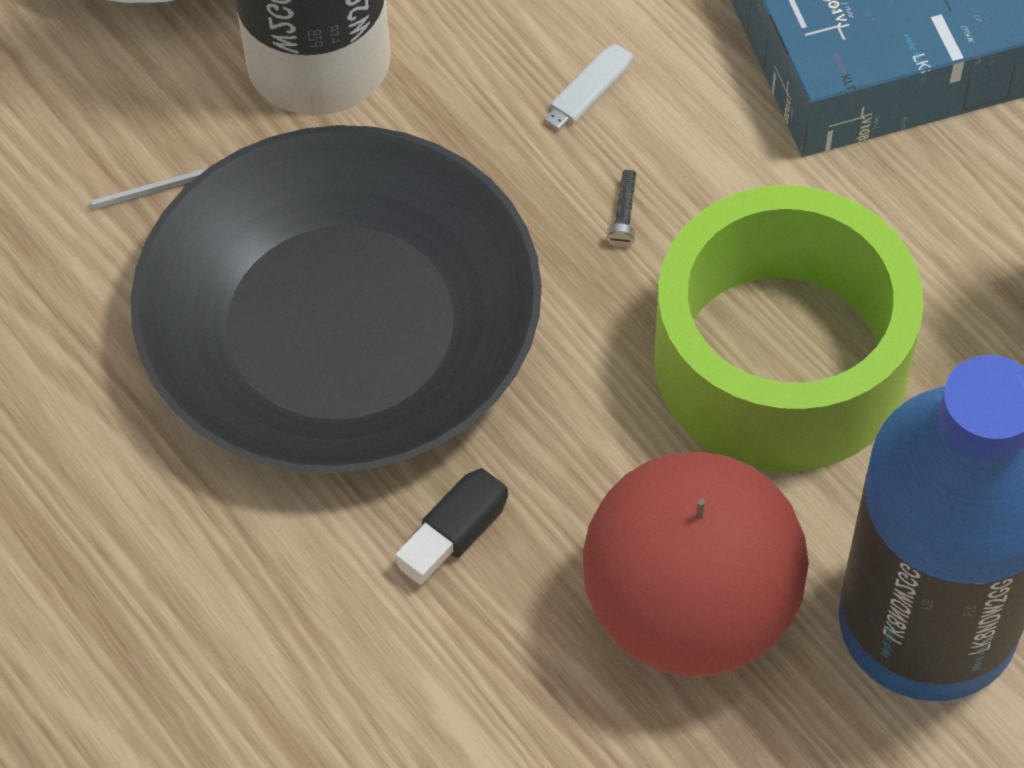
The plate at (x=336, y=298) lies at roughly 1.005 metres from the camera.
The distance between the camera and the bolt at (x=623, y=215) comes out to 1.017 metres.
From where the picture was taken, the bottle at (x=942, y=538) is about 0.821 metres away.
